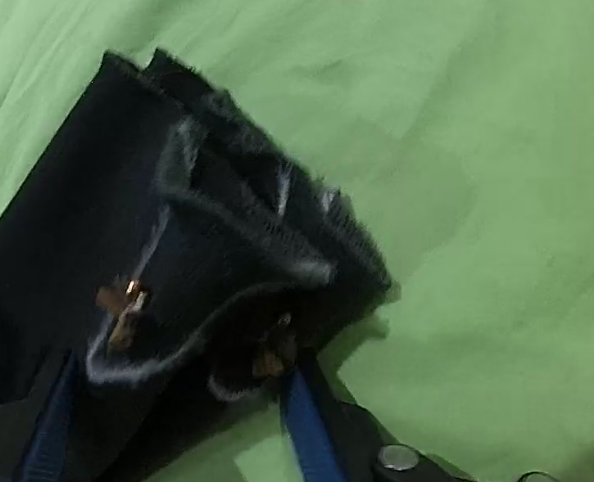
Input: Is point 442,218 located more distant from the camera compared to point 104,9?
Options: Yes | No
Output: No
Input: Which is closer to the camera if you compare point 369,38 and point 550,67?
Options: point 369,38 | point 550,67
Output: point 550,67
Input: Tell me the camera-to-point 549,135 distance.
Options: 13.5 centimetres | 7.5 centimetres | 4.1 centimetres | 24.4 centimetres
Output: 13.5 centimetres
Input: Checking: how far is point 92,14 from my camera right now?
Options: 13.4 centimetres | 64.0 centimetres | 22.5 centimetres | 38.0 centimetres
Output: 22.5 centimetres
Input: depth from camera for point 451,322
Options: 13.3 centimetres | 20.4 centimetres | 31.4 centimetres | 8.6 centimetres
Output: 13.3 centimetres
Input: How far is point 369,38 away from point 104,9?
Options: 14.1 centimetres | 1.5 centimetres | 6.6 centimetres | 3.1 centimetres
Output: 14.1 centimetres
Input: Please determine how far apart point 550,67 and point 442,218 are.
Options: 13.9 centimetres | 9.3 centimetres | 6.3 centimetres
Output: 6.3 centimetres
